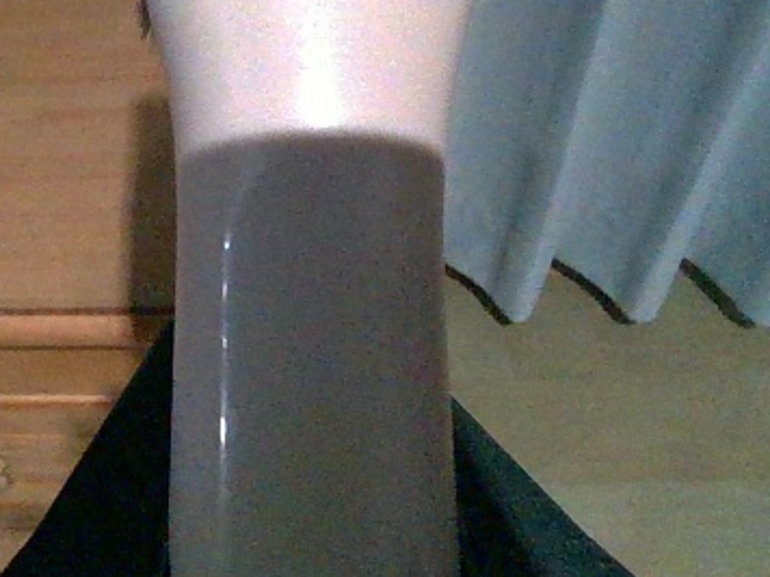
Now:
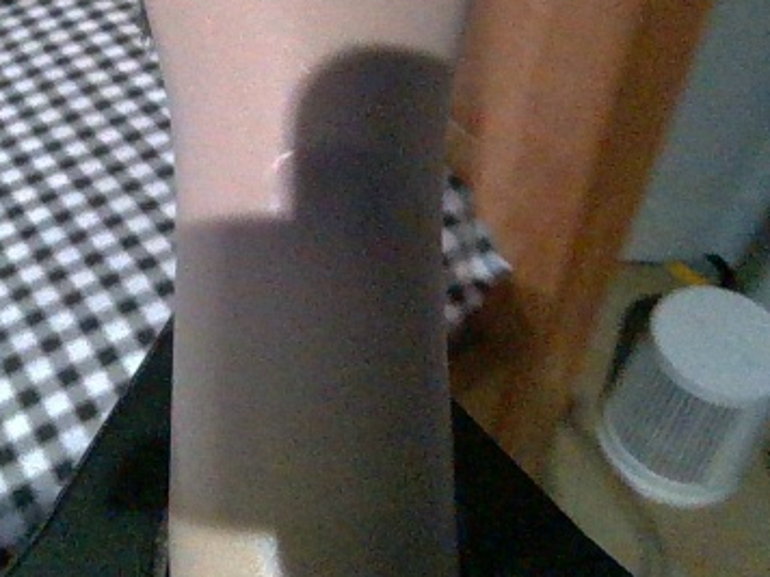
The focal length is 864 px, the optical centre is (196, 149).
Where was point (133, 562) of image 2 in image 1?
on the gripper
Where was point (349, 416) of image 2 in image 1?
on the gripper
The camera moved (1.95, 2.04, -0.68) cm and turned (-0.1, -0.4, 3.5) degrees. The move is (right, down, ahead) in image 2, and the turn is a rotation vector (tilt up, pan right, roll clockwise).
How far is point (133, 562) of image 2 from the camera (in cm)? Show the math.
Match in image 1: it moves with the camera, so can't triangulate
Estimated depth ≈ 6.4 cm
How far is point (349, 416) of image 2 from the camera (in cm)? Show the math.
Match in image 1: it moves with the camera, so can't triangulate
Estimated depth ≈ 6.6 cm
